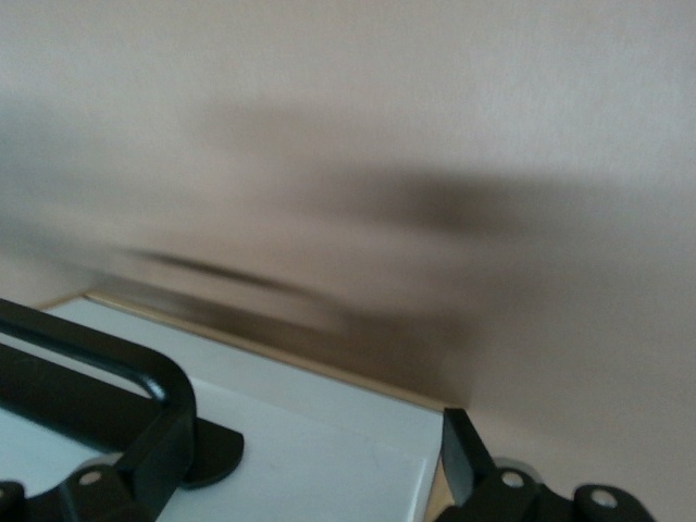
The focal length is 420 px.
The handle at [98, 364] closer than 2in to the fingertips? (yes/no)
no
